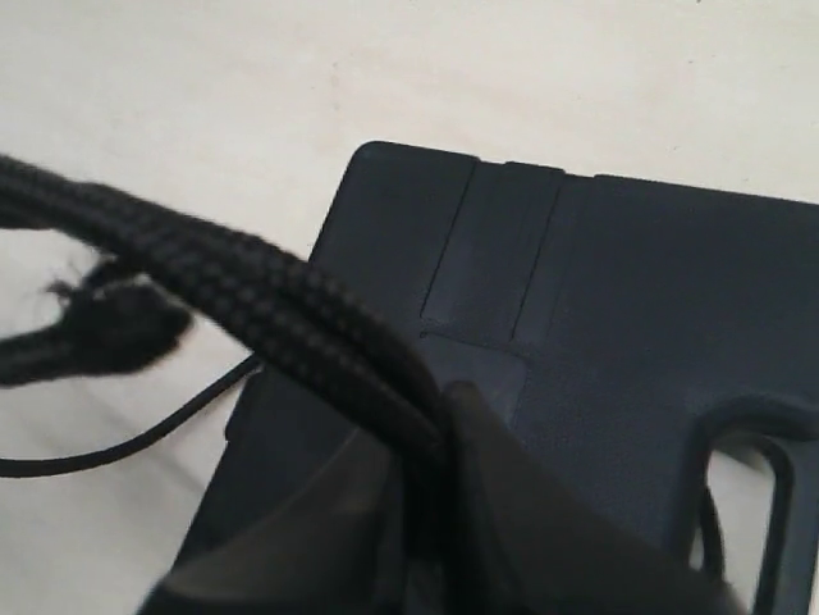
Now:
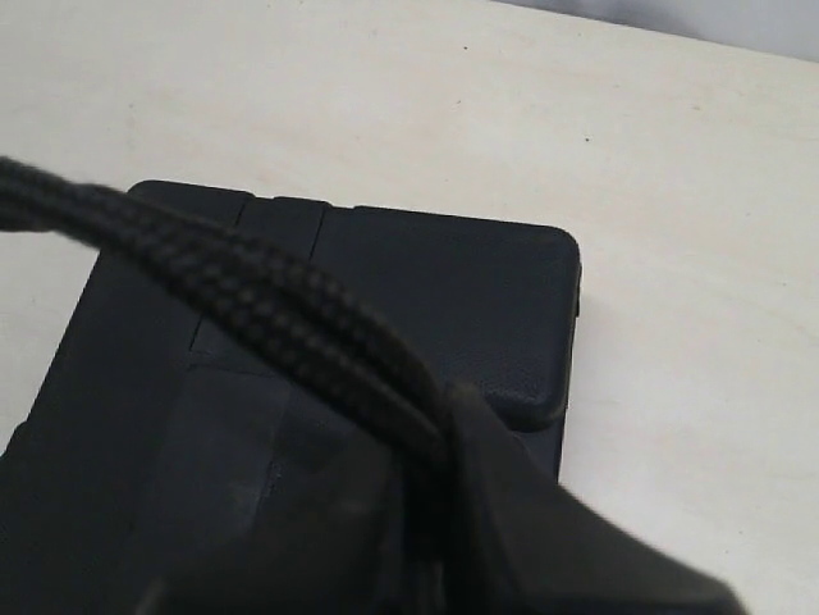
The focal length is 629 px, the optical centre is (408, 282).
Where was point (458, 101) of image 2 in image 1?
[688, 61]
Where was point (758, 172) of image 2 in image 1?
out of view
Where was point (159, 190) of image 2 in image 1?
[386, 152]
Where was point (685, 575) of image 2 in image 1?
on the gripper
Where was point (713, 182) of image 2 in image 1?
out of view
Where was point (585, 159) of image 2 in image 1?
out of view
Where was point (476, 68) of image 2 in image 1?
[710, 23]
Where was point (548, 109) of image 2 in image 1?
[799, 71]
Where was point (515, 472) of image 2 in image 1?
on the gripper
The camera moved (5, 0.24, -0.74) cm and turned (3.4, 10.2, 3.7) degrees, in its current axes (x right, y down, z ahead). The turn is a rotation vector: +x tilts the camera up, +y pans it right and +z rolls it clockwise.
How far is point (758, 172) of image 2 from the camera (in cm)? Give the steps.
Same point in image 1: out of view, so can't triangulate
Estimated depth ≈ 33.3 cm
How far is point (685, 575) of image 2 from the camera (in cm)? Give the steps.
Same point in image 1: it moves with the camera, so can't triangulate
Estimated depth ≈ 5.7 cm
